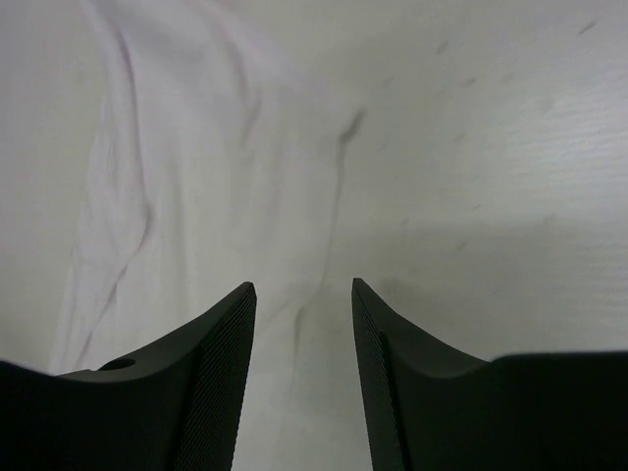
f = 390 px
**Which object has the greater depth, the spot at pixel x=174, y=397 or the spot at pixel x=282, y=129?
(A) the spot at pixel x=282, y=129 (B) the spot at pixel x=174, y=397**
(A) the spot at pixel x=282, y=129

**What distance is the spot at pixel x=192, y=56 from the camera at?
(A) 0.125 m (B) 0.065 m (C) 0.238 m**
(C) 0.238 m

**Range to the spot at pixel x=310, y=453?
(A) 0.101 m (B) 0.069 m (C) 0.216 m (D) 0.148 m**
(C) 0.216 m

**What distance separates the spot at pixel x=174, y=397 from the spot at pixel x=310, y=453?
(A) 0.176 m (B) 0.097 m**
(A) 0.176 m

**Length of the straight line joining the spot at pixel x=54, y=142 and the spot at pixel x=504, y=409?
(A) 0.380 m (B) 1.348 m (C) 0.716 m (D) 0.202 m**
(A) 0.380 m

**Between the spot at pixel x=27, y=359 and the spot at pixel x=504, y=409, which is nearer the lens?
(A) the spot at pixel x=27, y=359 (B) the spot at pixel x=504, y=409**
(B) the spot at pixel x=504, y=409

